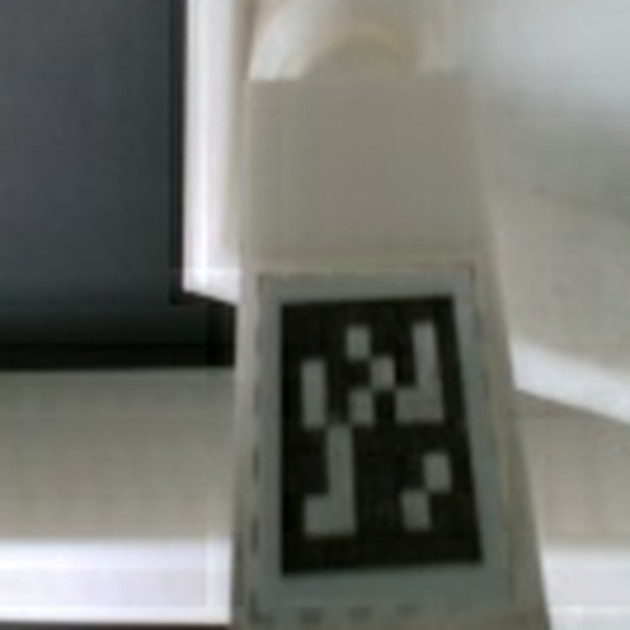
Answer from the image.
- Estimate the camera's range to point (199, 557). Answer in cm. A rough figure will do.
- Somewhere near 17 cm.
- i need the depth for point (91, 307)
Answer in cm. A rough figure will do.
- 19 cm from the camera.
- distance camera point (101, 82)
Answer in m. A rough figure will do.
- Roughly 0.16 m from the viewpoint.
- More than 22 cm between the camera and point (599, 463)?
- No.
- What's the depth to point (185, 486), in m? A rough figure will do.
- I'd estimate 0.18 m.
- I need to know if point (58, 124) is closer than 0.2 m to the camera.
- Yes.
